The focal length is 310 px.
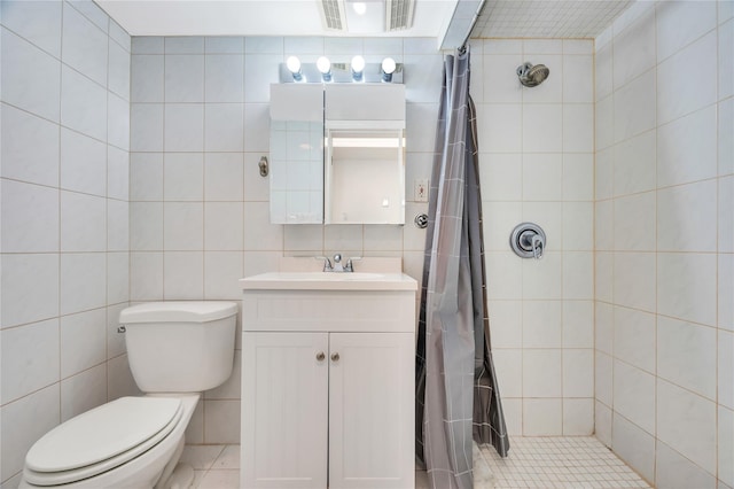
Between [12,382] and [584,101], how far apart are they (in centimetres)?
276

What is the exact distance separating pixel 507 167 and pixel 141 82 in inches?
78.0

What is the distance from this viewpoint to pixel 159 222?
1.64 metres

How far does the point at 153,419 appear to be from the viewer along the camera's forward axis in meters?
1.09

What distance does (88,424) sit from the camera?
1.07 meters

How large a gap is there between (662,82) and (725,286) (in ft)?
2.74

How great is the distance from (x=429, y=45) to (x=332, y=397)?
175cm

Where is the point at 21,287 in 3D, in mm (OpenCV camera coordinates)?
(-1255, 156, 1133)

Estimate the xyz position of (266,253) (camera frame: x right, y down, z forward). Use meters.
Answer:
(-0.53, 0.05, 1.65)

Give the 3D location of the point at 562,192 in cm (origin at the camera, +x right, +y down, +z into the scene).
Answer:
(104, -28, 165)

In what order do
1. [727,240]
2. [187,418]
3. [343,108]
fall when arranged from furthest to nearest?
1. [343,108]
2. [187,418]
3. [727,240]

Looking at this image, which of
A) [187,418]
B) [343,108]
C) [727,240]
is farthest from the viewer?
[343,108]

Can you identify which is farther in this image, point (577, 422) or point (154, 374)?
point (577, 422)

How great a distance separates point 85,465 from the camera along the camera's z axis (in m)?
0.89

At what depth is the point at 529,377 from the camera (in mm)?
1650

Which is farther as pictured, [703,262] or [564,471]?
[564,471]

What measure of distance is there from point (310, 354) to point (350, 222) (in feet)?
2.18

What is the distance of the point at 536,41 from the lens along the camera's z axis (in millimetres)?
1652

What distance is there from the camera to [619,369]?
1.48 m

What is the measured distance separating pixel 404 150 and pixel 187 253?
1245 millimetres

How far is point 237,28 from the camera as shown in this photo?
1571 mm

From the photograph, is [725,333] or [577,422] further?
[577,422]

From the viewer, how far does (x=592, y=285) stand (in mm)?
1648
